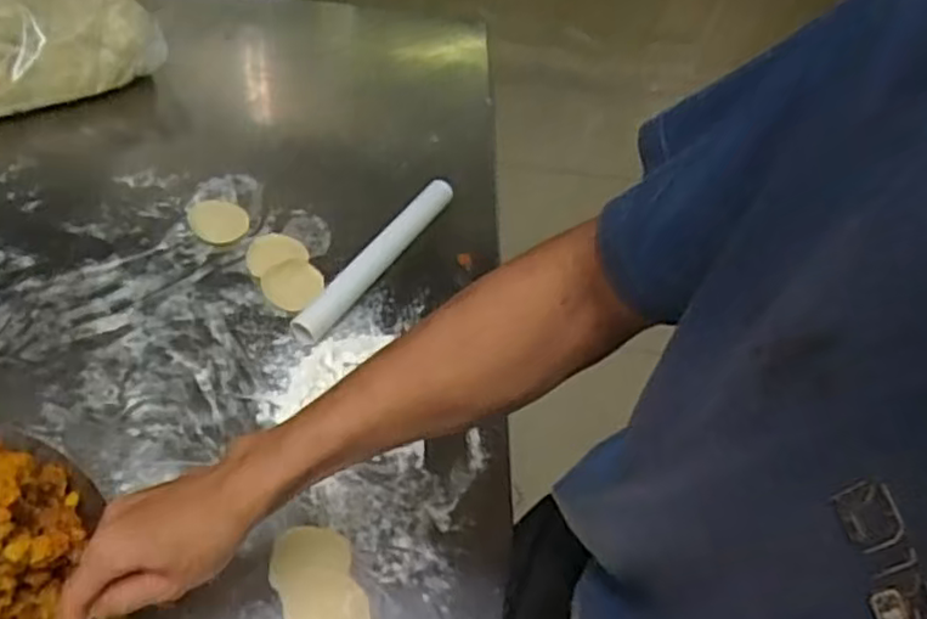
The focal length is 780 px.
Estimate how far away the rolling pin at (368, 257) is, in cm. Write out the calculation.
Opposite edges: (450, 184), (298, 338)
Real size ~ 23.7 cm
Apparent size = sqrt((450 - 298)**2 + (338 - 184)**2) = 216 px
Depth = focal length * real size / apparent size = 780 * 23.7 / 216 = 85.6 cm
